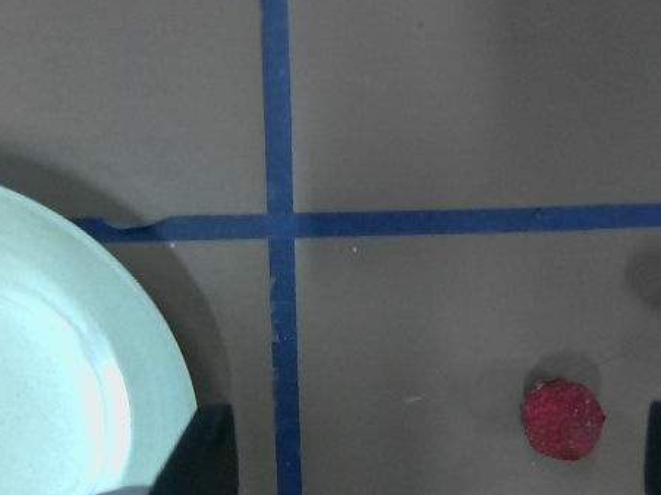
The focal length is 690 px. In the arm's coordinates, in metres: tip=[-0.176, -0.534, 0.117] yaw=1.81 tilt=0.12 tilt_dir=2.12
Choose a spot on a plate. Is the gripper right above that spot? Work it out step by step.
Plate: at (50, 399)
Where the gripper would land: (393, 312)
Error right in the image ~ -0.128 m
Error up in the image ~ -0.027 m
Image right, in the arm's axes = (cos(yaw), sin(yaw)) = (cos(1.81), sin(1.81)) = (-0.237, 0.972)
Image up, in the arm's axes = (-sin(yaw), cos(yaw)) = (-0.972, -0.237)
Move = error right * image right + error up * image up = -0.128 * (-0.237, 0.972) + (-0.027) * (-0.972, -0.237) = (0.057, -0.118) m
New position = tip + move = (-0.176, -0.534) + (0.057, -0.118) = (-0.119, -0.652) m
Length of the move = sqrt(0.057**2 + (-0.118)**2) = 0.131 m
Lined up (within 0.02 m)? 0.131 >= 0.02, so no
